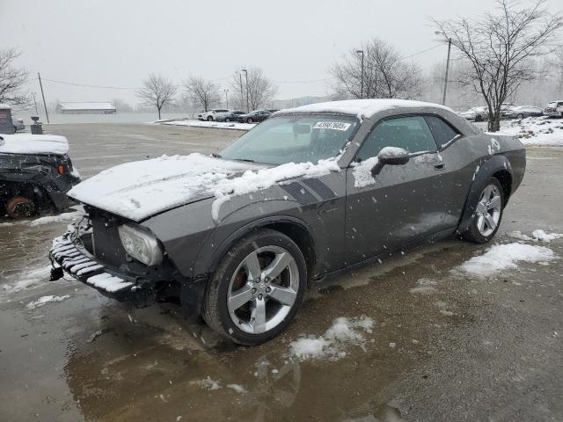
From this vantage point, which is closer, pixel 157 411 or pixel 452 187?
pixel 157 411

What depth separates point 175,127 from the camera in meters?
35.8

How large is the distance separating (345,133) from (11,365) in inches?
110

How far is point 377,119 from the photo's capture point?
3.50 metres

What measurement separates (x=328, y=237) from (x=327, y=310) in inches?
23.9

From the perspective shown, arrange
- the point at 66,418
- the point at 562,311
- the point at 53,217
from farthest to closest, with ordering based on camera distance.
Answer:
the point at 53,217, the point at 562,311, the point at 66,418

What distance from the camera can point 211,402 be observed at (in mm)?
2299

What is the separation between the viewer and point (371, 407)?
225 centimetres

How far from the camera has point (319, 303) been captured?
11.1 feet

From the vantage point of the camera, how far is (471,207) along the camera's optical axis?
4.26 m

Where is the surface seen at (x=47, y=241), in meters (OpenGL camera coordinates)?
(-2.78, -0.36, -5.10)

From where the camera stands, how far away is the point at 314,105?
13.6 feet

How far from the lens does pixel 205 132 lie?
91.3 feet

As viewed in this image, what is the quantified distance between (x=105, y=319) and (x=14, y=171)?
3623mm

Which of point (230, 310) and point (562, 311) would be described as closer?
point (230, 310)

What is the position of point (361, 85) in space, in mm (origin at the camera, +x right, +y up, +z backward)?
(5970, 9298, -31766)

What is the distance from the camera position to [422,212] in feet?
12.3

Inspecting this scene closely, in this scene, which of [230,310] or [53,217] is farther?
[53,217]

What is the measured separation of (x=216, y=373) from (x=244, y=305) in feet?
1.61

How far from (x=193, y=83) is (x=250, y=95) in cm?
1029

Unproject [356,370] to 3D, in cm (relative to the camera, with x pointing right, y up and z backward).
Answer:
(45, -95, -255)

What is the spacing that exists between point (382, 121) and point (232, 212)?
5.48 ft

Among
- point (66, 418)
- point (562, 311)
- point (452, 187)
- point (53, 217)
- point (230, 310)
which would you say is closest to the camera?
point (66, 418)
